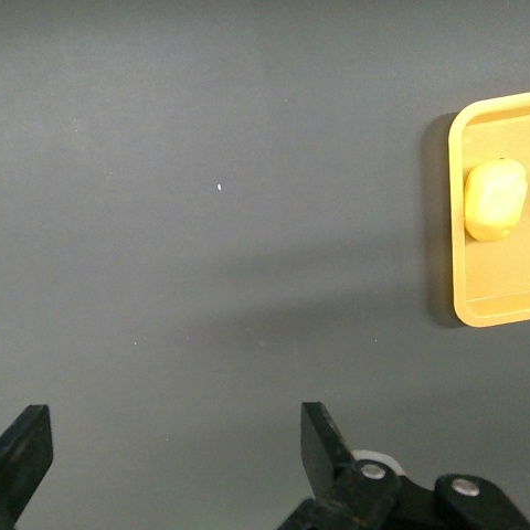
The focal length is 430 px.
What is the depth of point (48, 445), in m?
0.150
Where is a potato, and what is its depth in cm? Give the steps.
Location: (496, 199)
Endpoints: (495, 160), (495, 241)
Size in pixels = 241 - 160 = 81 px
Real size ≈ 9.0 cm
Depth = focal length * real size / size in pixels = 430 * 9.0 / 81 = 47.8 cm
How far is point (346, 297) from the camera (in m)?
0.532
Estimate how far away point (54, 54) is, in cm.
46.4
